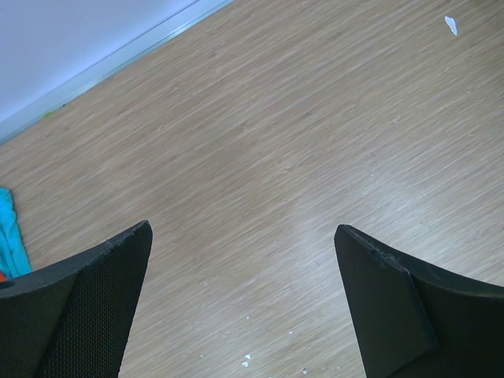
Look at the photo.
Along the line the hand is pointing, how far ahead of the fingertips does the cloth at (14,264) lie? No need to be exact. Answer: Depth-wise, along the approach, the cloth at (14,264) lies in front of the fingers by 11 centimeters.
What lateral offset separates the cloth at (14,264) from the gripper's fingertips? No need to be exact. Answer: In the left-right direction, the cloth at (14,264) is displaced from the claw by 32 centimeters left.
